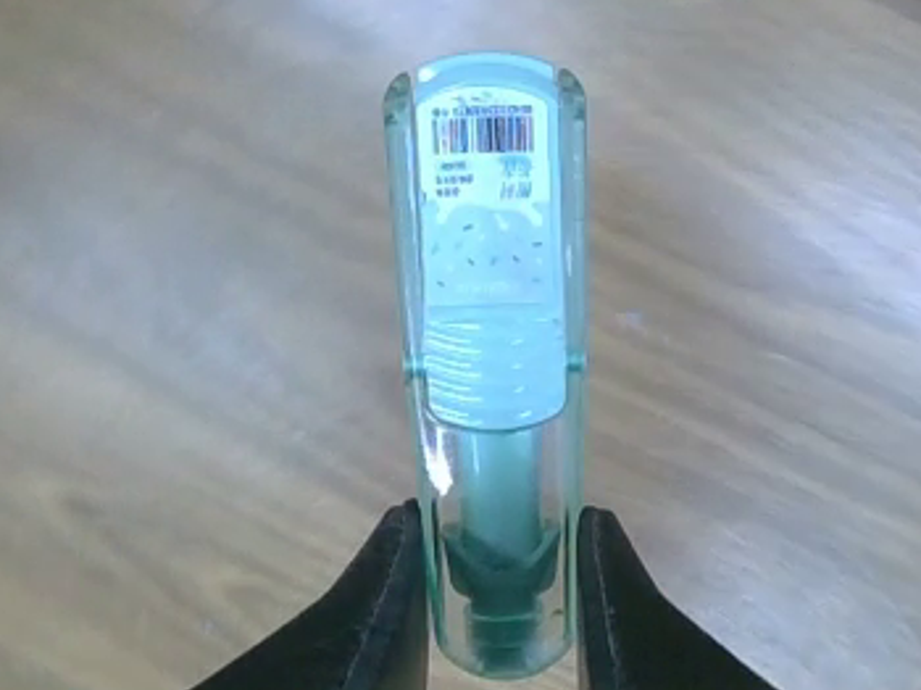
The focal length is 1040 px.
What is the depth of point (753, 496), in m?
0.241
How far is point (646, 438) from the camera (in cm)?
24.0
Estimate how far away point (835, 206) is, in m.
0.227
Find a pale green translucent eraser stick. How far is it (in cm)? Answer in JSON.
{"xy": [485, 130], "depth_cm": 13.1}
